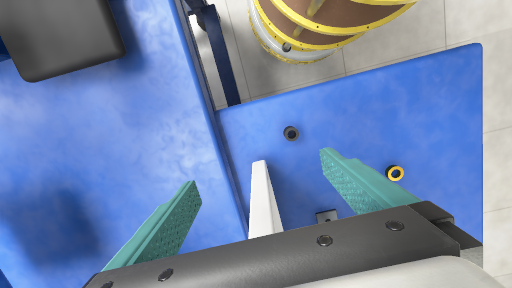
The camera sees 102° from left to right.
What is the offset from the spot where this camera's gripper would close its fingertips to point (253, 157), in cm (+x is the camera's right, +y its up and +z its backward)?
(-0.9, -0.7, -38.0)

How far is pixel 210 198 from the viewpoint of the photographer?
53.7 cm

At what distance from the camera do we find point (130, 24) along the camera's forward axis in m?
0.442

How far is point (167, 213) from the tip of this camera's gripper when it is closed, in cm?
7.9

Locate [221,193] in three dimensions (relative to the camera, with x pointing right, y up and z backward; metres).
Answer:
(-0.088, -0.127, -0.534)

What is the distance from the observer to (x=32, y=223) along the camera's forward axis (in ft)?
1.819

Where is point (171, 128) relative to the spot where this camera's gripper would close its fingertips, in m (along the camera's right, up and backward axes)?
(-0.203, 0.066, -0.311)

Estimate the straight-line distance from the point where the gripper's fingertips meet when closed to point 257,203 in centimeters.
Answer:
16.4

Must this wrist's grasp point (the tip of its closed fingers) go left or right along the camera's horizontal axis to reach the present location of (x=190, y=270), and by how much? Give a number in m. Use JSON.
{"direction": "left", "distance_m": 0.023}

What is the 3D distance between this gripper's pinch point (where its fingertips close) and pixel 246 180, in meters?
0.403

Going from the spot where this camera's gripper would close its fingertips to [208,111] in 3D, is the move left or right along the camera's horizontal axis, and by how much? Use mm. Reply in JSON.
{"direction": "left", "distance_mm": 115}

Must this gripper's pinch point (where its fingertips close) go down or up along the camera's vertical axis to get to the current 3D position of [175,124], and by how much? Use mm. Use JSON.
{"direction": "up", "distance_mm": 75}

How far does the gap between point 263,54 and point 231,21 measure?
258 millimetres

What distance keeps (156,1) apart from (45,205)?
57.9 cm

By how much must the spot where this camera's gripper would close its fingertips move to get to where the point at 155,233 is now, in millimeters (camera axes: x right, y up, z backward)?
(-57, -20, 70)

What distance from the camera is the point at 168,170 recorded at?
1.703 feet

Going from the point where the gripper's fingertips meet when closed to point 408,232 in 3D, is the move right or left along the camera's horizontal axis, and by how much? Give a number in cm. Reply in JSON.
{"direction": "right", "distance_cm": 4.0}

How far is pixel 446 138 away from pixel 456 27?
1148 mm

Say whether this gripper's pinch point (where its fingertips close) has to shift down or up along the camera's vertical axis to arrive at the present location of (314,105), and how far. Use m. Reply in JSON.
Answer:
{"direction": "up", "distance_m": 0.127}

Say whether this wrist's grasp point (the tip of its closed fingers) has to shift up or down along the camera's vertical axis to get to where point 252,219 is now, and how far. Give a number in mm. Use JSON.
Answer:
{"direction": "down", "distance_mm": 77}
